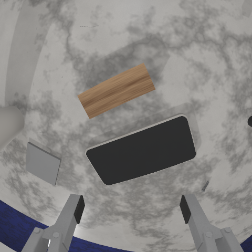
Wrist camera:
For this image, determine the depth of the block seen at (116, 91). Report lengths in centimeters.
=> 17.0 cm
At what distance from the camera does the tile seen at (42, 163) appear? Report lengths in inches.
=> 9.2 in
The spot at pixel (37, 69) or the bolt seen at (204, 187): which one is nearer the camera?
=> the spot at pixel (37, 69)
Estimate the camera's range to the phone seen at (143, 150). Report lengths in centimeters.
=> 20.6 cm
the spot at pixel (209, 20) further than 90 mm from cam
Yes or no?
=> yes
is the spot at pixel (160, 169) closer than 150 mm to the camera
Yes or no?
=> no
